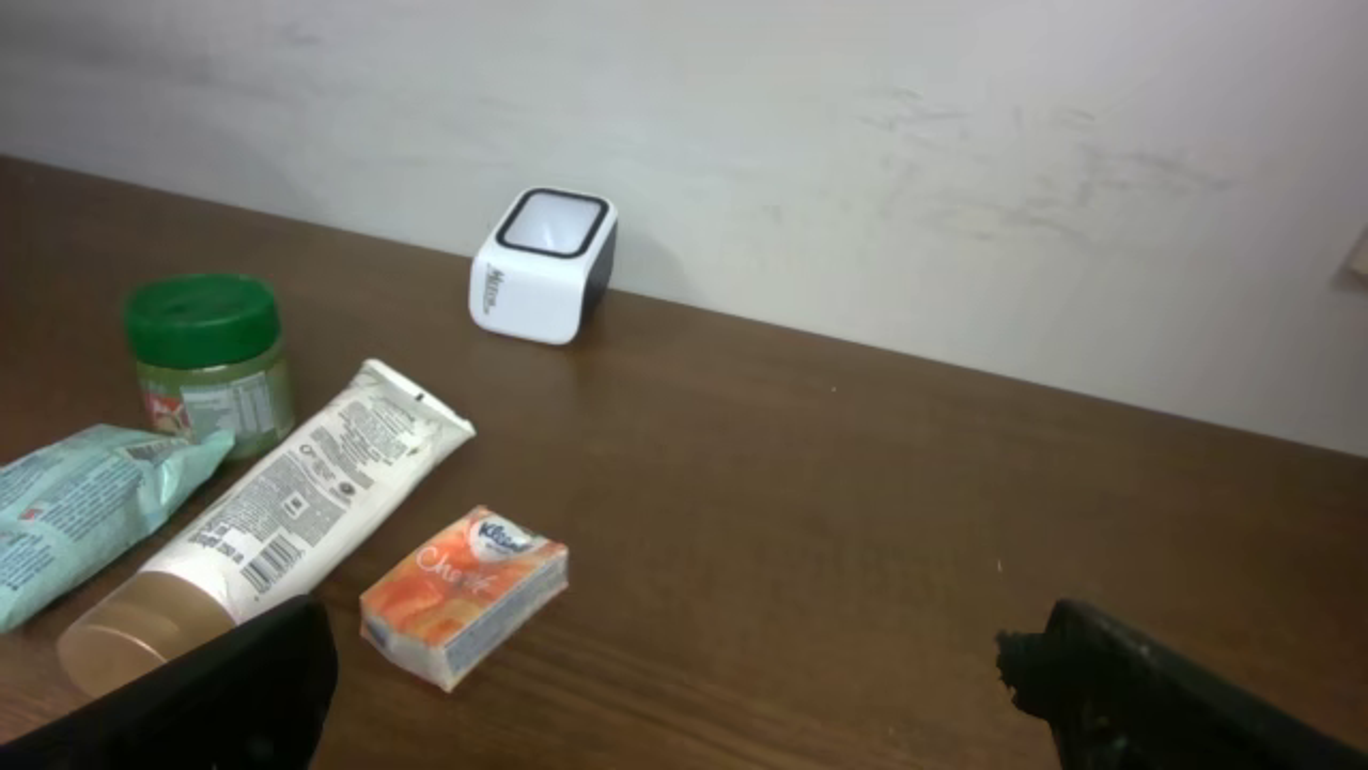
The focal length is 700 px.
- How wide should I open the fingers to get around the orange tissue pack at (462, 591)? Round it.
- 8 cm
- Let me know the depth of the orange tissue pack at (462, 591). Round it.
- 28 cm
